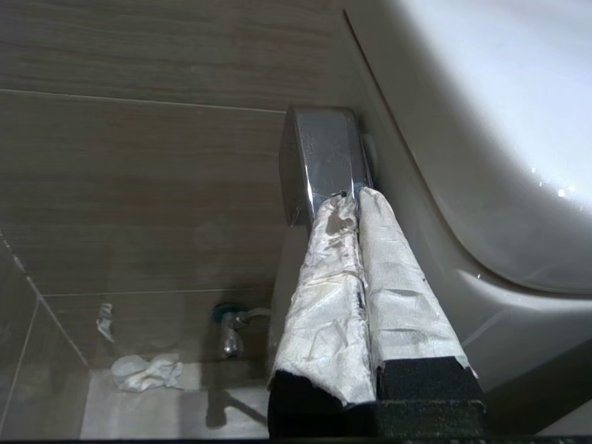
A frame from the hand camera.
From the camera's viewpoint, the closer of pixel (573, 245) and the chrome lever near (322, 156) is pixel (573, 245).
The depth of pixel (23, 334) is 18.9 in.
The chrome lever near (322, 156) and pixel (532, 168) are 2.8 in apart.
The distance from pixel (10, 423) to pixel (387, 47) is 21.6 in.
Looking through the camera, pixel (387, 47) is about 5.6 in away.
